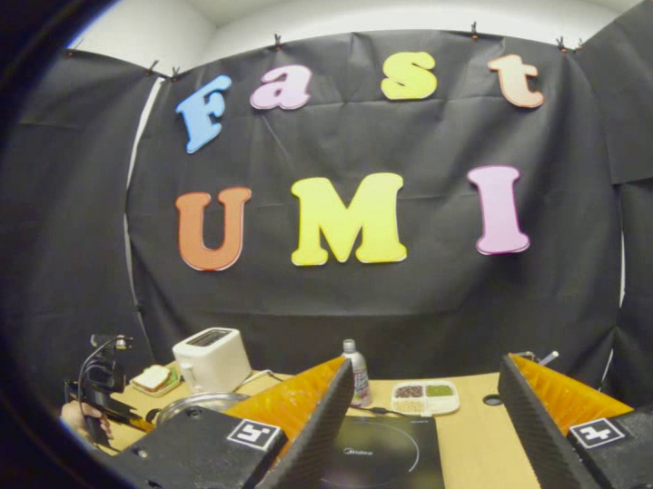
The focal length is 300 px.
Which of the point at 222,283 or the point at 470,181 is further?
the point at 222,283

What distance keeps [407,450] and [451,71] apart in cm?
124.7

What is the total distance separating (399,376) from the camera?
821 mm

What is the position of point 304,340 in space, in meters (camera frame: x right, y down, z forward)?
(-0.087, 0.345, 0.900)

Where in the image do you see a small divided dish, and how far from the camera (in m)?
(424, 396), 0.577 m

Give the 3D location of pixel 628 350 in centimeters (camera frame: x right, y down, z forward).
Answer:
(90.8, 40.6, 48.1)

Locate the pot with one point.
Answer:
(202, 400)

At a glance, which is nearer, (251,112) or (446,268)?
(446,268)

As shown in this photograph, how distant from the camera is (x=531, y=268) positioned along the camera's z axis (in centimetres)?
69.7

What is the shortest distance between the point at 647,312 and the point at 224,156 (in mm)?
1491

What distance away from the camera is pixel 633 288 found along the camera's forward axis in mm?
497

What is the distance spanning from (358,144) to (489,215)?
1.598 feet

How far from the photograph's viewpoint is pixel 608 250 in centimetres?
58.4

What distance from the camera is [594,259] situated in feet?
1.985

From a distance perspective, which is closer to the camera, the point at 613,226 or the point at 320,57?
the point at 613,226

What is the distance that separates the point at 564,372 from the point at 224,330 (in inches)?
43.25

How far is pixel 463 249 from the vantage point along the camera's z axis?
0.770 metres

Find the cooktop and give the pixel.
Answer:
(383, 469)

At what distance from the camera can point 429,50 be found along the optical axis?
0.842 meters

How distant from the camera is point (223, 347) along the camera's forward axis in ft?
2.372
